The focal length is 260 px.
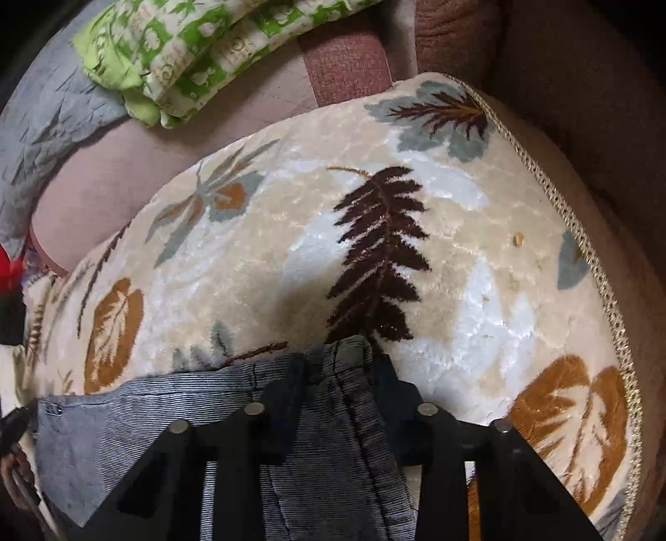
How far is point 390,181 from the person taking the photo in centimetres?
16.0

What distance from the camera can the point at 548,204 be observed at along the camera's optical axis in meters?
0.13

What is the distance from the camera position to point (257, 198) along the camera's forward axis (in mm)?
186

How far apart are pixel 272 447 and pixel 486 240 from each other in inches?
5.77

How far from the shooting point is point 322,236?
15.6 centimetres

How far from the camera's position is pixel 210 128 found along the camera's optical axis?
0.23 metres

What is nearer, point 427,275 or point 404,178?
point 427,275

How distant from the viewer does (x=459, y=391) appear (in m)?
0.10

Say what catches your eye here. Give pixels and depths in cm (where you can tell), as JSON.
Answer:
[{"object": "blanket", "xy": [457, 233], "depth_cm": 13.5}, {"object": "green patterned pillow", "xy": [200, 53]}, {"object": "jeans", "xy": [125, 420]}]

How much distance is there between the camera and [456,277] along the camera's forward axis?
0.13 m

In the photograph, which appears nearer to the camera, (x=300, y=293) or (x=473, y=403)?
(x=473, y=403)

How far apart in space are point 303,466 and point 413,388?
0.213 feet

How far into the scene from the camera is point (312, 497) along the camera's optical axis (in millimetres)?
91

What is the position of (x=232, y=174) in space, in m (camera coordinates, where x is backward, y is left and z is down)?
(-0.216, 0.102, -0.116)

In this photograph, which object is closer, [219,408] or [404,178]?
[219,408]

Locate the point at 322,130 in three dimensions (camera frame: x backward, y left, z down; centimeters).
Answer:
(-20.4, 1.3, -15.1)

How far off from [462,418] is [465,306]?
0.06 meters

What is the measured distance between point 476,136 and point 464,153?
34 mm
